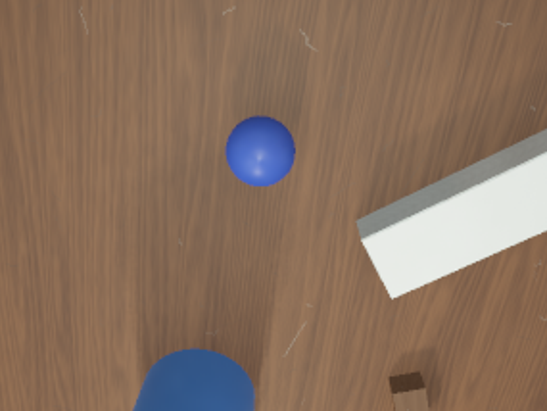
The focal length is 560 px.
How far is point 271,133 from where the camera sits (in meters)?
0.312

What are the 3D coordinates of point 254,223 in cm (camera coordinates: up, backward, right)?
(-1.2, -36.5, -1.2)

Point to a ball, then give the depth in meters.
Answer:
(260, 150), 0.309 meters

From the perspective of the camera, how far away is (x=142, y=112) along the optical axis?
1.128 ft

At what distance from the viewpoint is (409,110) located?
338 mm

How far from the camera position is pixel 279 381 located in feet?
1.332

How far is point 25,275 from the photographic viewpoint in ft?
1.256

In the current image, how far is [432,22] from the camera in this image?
1.058 ft

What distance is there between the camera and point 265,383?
0.407m

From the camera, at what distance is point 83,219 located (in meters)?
0.368

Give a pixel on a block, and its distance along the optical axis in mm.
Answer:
[482, 210], 322 mm
